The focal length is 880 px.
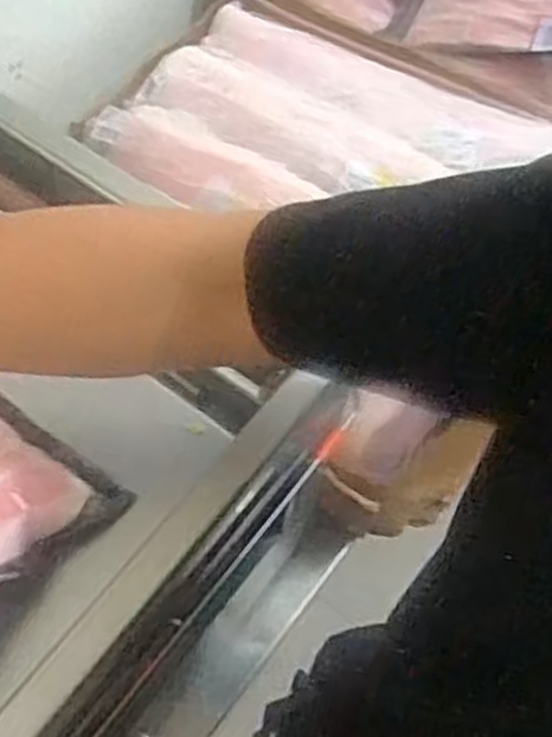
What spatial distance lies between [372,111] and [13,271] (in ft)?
2.297

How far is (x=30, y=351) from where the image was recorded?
0.450 m

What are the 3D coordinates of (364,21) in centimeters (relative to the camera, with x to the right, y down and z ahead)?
(11.8, -46.6, 117.4)

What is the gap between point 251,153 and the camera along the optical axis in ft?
3.257

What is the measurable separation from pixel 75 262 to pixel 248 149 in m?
0.602

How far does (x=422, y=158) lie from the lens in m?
0.997

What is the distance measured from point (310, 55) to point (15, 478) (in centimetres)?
75.2

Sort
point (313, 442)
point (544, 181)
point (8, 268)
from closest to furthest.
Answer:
point (544, 181) → point (8, 268) → point (313, 442)

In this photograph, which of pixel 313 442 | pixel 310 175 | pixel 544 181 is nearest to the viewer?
pixel 544 181

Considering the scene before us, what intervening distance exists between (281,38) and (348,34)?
89 millimetres

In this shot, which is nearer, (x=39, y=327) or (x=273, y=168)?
(x=39, y=327)

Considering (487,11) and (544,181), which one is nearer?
(544,181)

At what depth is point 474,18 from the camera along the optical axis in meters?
1.084

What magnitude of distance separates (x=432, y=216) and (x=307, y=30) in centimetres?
81.0

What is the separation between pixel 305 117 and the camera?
40.35 inches

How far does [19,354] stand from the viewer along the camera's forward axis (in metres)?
0.451

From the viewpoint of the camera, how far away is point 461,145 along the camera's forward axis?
39.53 inches

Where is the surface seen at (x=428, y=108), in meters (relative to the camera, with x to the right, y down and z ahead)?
(0.177, -0.304, 1.026)

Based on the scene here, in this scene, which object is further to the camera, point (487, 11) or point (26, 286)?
point (487, 11)

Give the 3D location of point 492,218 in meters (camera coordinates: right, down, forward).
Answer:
(0.090, -0.063, 0.370)

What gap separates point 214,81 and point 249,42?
0.309 ft

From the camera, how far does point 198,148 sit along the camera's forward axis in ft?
3.232

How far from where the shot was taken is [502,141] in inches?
39.22
